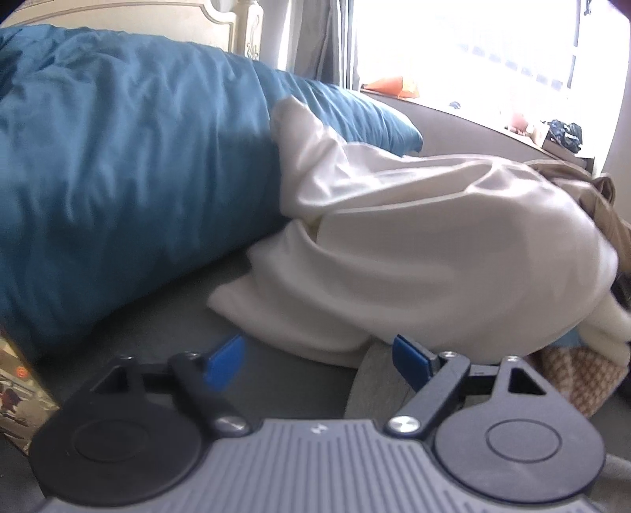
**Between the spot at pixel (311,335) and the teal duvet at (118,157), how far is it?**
24.3 cm.

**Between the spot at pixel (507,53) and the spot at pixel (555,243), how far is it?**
210.6 cm.

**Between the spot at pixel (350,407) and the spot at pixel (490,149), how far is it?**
155.9 cm.

